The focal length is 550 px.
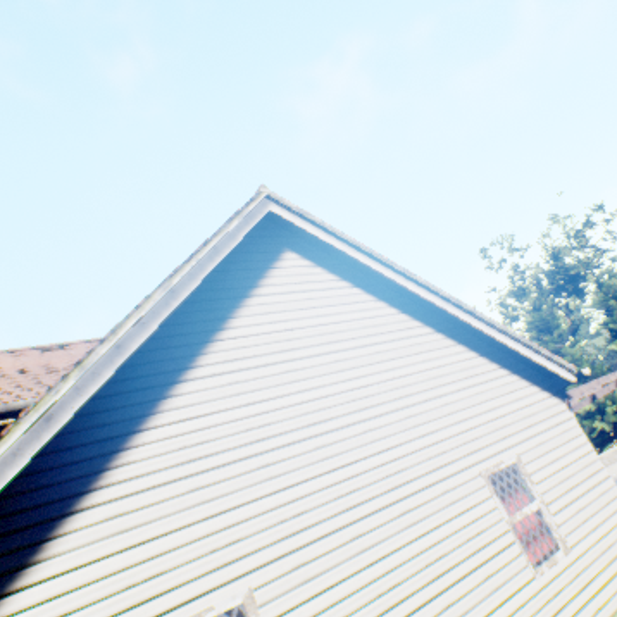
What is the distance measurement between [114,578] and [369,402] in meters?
3.88

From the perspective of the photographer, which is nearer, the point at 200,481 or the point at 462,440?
the point at 200,481

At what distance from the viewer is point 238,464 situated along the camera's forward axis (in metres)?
6.90

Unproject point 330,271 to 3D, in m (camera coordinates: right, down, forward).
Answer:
(0.42, -0.68, 9.45)

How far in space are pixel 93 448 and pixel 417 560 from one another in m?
4.13

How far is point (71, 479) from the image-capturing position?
19.8 ft

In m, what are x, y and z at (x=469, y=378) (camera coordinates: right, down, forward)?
(2.88, 1.19, 9.61)

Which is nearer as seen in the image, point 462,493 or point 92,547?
point 92,547

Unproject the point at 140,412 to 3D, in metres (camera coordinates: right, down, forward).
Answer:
(-1.84, 1.13, 6.71)

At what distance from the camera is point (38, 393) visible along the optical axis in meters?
7.35

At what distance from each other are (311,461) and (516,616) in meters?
3.44

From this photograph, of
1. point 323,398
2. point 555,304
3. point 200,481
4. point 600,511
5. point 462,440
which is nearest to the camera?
point 200,481

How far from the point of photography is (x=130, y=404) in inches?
264

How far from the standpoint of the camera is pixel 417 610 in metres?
6.91

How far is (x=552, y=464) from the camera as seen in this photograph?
9.39m

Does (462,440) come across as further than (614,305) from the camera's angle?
No

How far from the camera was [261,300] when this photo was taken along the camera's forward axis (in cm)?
840

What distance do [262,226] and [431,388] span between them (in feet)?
12.7

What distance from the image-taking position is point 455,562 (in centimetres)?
750

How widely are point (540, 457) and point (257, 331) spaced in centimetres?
534

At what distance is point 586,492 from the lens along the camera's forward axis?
9.41 metres

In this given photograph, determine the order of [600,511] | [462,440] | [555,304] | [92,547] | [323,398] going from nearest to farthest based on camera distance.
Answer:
[92,547], [323,398], [462,440], [600,511], [555,304]

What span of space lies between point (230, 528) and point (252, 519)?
0.90 feet
